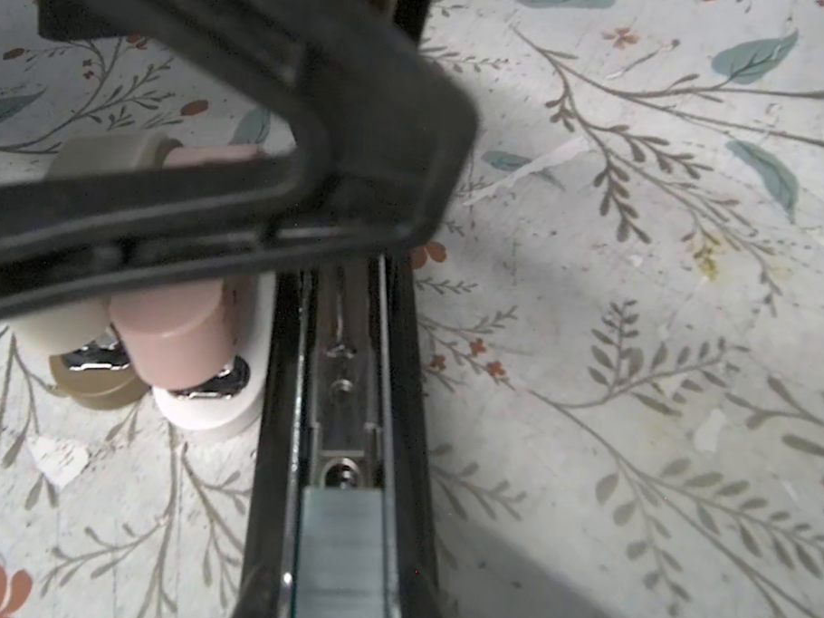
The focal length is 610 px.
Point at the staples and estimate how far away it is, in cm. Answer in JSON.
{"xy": [341, 595], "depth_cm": 7.7}
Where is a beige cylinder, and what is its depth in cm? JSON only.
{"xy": [171, 337], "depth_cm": 11.2}
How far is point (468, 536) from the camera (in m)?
0.124
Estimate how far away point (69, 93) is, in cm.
21.4
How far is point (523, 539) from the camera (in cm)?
12.2
